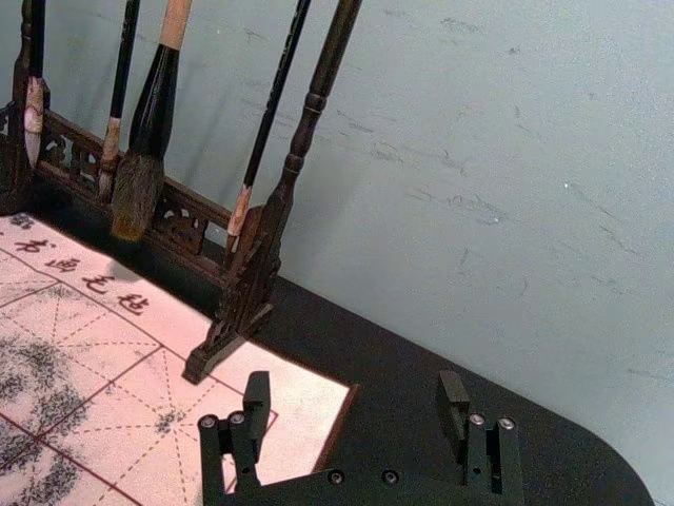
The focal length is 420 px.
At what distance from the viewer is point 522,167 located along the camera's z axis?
1.170ft

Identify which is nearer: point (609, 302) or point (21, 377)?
point (21, 377)

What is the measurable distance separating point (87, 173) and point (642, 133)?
0.452 m

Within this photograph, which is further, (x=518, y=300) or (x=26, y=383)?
(x=518, y=300)

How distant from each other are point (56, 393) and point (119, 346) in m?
0.052

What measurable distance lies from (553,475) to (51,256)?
1.508 ft

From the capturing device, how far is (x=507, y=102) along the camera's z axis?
345 millimetres

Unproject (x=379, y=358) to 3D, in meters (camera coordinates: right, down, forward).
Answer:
(0.043, 0.100, 0.391)

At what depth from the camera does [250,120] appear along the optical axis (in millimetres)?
416

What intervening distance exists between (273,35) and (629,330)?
423 millimetres

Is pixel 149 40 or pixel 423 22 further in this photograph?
pixel 149 40

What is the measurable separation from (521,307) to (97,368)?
359 millimetres

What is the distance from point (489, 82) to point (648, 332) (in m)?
0.263

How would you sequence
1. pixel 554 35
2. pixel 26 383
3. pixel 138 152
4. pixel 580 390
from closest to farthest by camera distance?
pixel 26 383, pixel 138 152, pixel 554 35, pixel 580 390

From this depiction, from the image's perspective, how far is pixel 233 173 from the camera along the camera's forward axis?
0.439 m

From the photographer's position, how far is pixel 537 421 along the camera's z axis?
0.393 metres

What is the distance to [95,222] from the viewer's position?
0.416m

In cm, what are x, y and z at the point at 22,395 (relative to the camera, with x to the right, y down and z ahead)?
(-18.3, 8.4, 24.1)

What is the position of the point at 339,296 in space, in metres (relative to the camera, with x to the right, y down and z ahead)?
(0.005, 0.047, 0.444)

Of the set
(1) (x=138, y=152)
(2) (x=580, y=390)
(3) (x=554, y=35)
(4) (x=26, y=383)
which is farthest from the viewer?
(2) (x=580, y=390)

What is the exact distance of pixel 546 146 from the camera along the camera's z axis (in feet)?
1.135

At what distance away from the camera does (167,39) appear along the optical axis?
0.259 m

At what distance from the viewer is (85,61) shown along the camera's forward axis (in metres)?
0.450
